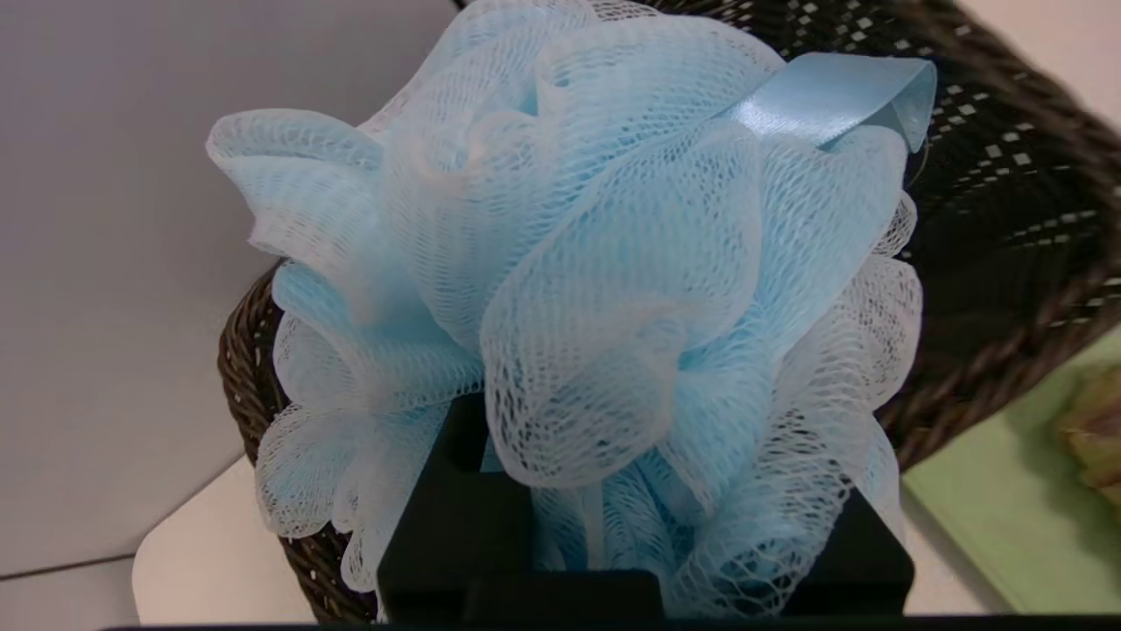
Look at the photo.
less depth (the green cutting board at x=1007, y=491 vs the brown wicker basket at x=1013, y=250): brown wicker basket
